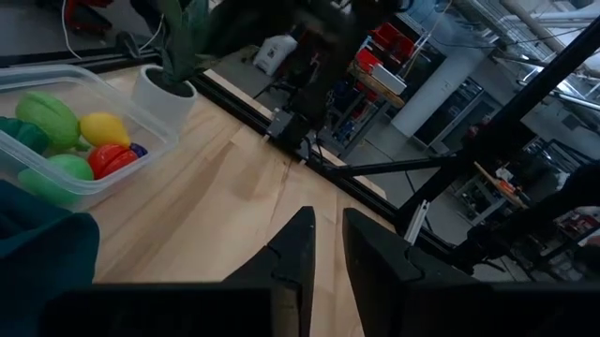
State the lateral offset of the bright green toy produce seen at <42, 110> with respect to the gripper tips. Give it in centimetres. My estimate is 29.9 centimetres to the left.
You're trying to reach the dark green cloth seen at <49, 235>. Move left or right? Left, I think.
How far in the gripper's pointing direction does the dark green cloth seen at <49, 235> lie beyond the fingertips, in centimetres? 10.7 centimetres from the fingertips.
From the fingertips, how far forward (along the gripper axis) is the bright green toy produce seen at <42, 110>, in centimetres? Still 23.8 centimetres.
